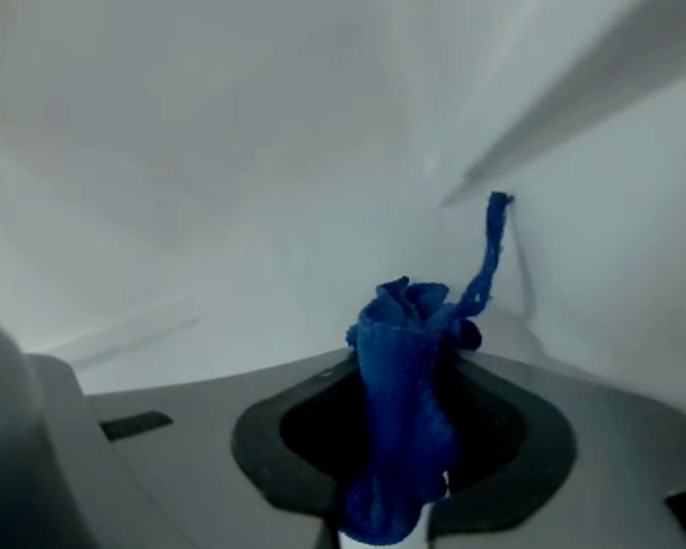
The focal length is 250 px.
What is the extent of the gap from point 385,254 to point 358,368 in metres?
0.078

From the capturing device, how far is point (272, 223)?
16.8 centimetres

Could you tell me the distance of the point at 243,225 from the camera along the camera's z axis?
174mm

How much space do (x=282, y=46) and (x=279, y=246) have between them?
138mm

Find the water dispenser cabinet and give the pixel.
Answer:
[215, 53]

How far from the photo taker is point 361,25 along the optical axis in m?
0.115

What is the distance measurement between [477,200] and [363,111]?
90 millimetres

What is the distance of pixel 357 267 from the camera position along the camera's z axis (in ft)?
0.524

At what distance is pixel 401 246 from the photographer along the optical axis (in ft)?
0.487

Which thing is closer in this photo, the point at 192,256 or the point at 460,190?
the point at 460,190

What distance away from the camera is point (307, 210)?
0.523ft

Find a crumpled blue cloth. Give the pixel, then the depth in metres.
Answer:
(399, 408), 0.087 metres

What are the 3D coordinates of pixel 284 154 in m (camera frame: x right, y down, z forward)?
(-0.041, -0.076, 0.154)

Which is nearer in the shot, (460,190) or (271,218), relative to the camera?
(460,190)

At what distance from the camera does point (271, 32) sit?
0.426ft

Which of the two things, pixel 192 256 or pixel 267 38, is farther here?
pixel 192 256

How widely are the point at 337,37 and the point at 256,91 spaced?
66 millimetres

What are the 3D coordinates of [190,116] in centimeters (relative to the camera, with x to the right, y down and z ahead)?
(-12.3, -11.1, 16.1)

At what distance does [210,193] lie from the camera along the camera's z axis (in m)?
0.174
